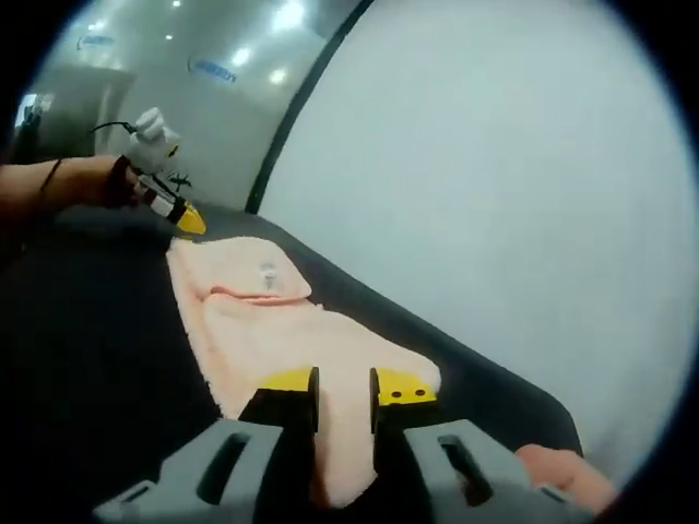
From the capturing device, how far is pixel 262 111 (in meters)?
0.839

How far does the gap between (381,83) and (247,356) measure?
0.827 metres

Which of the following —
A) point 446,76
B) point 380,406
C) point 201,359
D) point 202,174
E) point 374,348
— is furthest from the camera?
point 202,174

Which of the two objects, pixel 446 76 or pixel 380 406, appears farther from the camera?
pixel 446 76

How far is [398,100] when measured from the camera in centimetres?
55.5

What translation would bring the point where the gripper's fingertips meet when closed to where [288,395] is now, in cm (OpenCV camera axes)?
(-3.5, -0.2, -4.9)

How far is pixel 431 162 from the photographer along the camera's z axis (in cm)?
48.1

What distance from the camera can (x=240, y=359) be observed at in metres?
0.141

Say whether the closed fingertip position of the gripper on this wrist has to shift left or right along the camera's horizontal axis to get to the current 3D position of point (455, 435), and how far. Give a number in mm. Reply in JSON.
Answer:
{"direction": "right", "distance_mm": 22}

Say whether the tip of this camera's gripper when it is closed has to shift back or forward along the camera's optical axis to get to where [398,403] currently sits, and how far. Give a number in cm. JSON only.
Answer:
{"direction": "back", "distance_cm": 5.2}

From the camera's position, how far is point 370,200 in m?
0.583

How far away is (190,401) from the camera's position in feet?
0.314

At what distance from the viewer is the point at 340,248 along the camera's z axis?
63.2 centimetres

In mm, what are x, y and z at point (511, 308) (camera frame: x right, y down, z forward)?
(304, 88, 346)

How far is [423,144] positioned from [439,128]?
0.064 m

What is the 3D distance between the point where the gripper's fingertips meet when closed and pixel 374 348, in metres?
0.072

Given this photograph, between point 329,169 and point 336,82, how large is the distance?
450 millimetres

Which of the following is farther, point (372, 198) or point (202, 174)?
point (202, 174)

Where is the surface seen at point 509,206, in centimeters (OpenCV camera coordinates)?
(31.6, -10.7, 36.5)

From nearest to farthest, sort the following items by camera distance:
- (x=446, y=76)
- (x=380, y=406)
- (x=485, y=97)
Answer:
(x=380, y=406), (x=485, y=97), (x=446, y=76)

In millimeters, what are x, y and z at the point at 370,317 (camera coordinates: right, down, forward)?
(35, 88, 358)

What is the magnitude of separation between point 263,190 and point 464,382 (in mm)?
1000

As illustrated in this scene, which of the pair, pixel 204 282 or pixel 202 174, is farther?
pixel 202 174

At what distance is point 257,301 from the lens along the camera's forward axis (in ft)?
0.735

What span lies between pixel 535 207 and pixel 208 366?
1.742 ft

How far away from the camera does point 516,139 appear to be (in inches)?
13.72

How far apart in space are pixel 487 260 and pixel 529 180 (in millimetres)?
192
